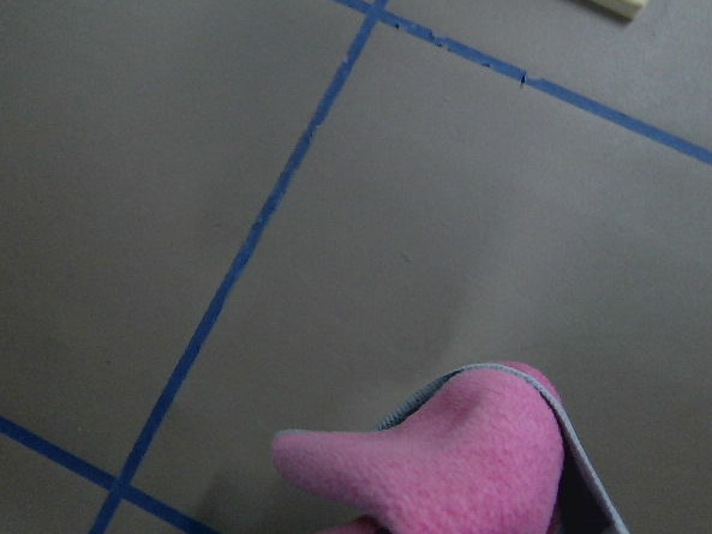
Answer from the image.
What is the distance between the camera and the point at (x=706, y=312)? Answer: 15.4 inches
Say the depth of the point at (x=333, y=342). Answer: 15.5 inches
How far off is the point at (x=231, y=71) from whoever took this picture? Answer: 16.8 inches
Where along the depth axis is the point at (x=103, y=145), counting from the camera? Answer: 16.5 inches
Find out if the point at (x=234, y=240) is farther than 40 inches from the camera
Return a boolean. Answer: False
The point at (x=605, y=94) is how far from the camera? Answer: 16.3 inches
